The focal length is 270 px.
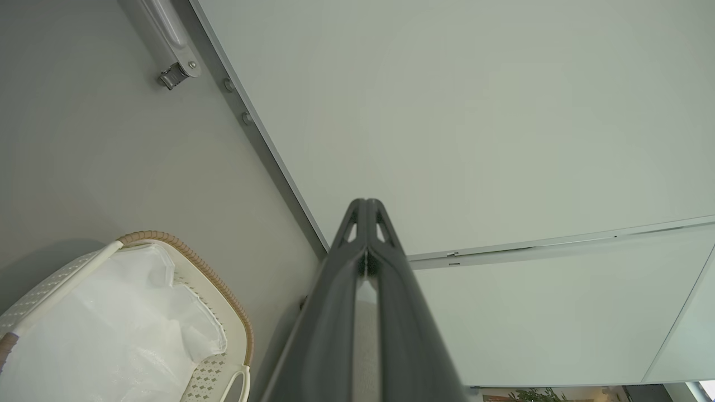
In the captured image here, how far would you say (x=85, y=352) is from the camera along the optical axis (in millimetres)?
334

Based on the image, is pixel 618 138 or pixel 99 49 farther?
pixel 618 138

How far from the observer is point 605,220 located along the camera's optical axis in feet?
2.378

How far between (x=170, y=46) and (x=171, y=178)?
270 mm

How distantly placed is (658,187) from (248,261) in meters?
1.072

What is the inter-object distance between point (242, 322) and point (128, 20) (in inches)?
25.92

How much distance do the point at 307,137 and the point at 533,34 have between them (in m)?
0.561

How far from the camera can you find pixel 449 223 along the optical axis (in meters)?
0.836

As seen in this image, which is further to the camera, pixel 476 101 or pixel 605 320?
pixel 605 320

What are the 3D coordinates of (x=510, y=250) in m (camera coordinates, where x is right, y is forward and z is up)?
(0.482, 0.865, -0.129)

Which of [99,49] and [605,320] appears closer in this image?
[99,49]

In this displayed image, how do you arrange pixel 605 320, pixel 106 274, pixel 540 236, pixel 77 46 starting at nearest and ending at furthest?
pixel 106 274 < pixel 77 46 < pixel 540 236 < pixel 605 320

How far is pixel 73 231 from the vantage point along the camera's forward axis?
0.391m

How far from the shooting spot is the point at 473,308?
102.6cm

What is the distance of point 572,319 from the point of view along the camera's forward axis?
38.18 inches

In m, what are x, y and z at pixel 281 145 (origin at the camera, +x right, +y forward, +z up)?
(-0.230, 0.777, 0.188)

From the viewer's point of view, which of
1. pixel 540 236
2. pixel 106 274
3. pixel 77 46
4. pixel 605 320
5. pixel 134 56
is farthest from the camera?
pixel 605 320

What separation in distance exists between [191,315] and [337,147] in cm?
52.0

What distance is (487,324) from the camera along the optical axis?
106.4 centimetres

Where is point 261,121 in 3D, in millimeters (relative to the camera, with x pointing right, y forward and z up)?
(-276, 742, 247)

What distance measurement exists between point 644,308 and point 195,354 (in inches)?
53.08

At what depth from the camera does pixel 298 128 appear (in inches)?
29.11

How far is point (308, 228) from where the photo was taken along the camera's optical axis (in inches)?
41.06
